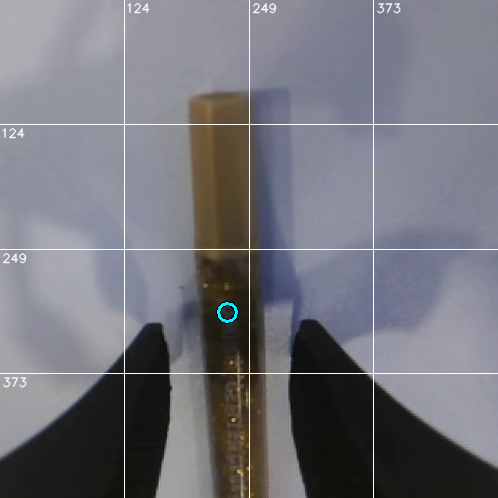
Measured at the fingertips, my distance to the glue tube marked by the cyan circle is 0.6 inches.
